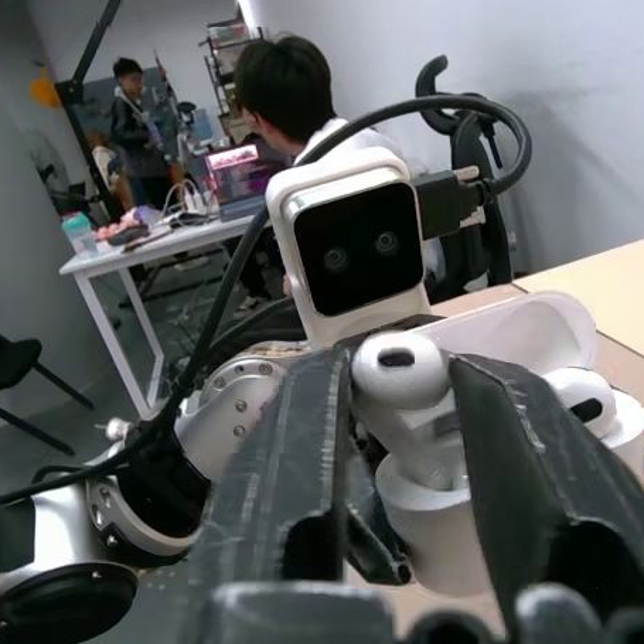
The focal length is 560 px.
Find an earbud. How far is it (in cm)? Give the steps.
Position in the image: (585, 392)
Edge pixels: (560, 370), (615, 421)
Apparent span = √((615 - 560)² + (421 - 370)²) = 75 px
Physical span ≈ 1.5 cm
Distance = focal length · physical span / apparent span = 560 · 1.5 / 75 = 11.2 cm
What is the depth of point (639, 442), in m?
0.115
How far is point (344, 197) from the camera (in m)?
0.169
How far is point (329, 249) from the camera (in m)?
0.176
